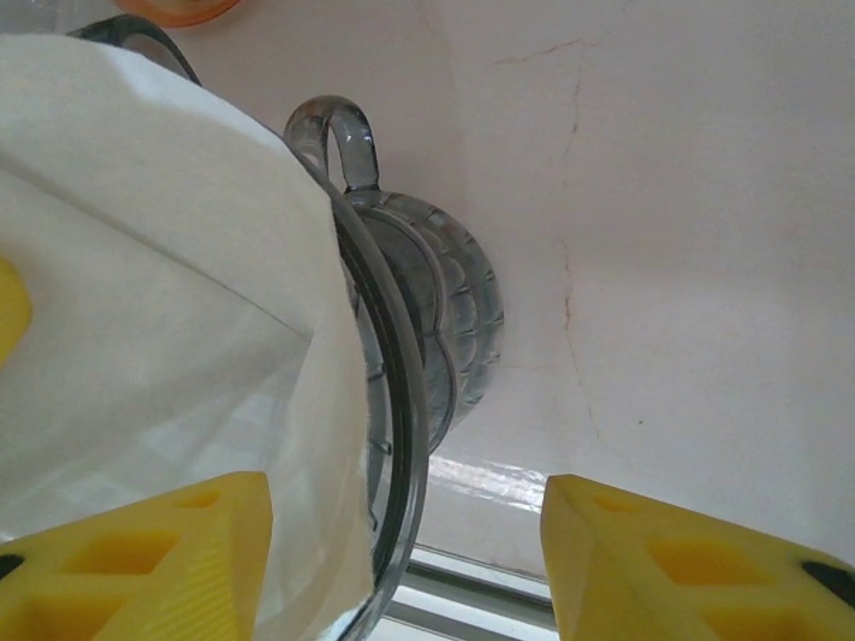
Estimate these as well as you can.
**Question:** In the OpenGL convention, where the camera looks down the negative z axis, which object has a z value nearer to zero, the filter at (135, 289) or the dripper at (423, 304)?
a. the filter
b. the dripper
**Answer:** a

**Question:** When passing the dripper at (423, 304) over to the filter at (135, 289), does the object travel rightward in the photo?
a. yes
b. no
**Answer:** b

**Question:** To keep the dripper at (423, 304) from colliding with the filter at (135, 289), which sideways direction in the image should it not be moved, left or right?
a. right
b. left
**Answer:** b

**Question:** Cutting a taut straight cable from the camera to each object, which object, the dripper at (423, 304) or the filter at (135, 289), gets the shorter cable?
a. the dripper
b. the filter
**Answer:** b

